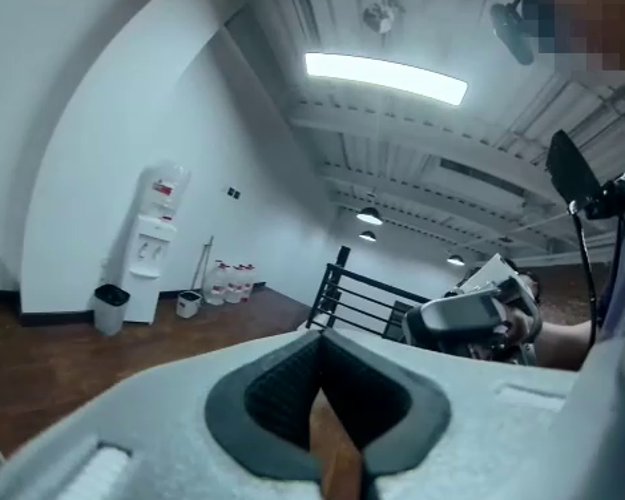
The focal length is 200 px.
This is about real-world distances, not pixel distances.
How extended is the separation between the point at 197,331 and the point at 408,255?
4876mm

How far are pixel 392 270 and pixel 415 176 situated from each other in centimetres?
259.9

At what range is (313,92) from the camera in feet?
7.047

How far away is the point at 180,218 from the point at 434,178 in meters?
3.226

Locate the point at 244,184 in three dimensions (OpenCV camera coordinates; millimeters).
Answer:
(-863, -816, 2379)

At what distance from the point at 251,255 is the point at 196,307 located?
52.98 inches

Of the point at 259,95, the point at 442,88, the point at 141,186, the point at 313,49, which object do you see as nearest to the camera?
the point at 442,88

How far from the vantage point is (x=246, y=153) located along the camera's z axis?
7.238ft

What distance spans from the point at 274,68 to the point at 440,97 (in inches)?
73.66

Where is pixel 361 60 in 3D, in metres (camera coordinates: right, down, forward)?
(0.317, -1.265, 0.998)

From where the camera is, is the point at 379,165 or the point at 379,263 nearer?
the point at 379,165

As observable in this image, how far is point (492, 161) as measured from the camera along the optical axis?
174.5 centimetres

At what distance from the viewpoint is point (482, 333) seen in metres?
0.117

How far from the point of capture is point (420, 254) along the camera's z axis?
4852mm

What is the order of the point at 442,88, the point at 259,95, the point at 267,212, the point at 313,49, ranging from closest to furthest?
the point at 442,88 → the point at 313,49 → the point at 259,95 → the point at 267,212

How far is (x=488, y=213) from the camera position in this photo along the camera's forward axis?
3.147 meters

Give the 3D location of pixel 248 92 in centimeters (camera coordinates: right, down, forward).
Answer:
(-72.5, -170.8, 178.6)

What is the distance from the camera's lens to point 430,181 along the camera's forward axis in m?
2.643

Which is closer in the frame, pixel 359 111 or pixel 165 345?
pixel 165 345

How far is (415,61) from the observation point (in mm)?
1231

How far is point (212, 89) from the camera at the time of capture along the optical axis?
4.664ft

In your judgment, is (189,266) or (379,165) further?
(379,165)

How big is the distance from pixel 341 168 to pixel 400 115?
214.8 cm
